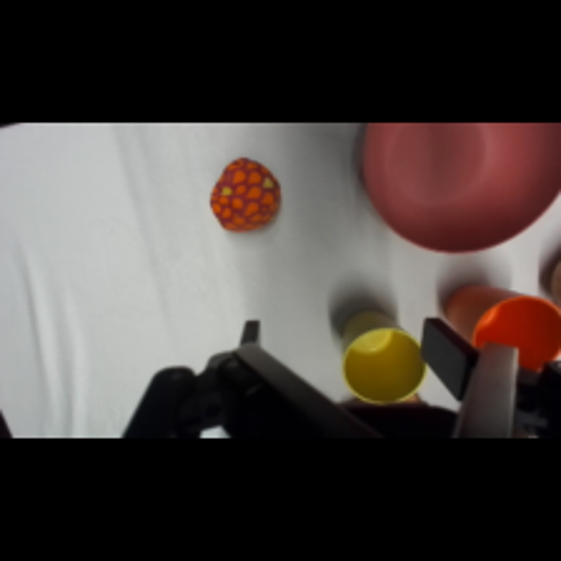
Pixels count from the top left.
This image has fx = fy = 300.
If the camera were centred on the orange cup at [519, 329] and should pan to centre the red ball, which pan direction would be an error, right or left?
Right.
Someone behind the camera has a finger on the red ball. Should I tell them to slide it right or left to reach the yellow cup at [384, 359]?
Right.
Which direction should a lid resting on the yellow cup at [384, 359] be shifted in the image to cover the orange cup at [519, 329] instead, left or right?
Right.
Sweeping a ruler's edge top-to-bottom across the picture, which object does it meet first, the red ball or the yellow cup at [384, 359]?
The red ball.
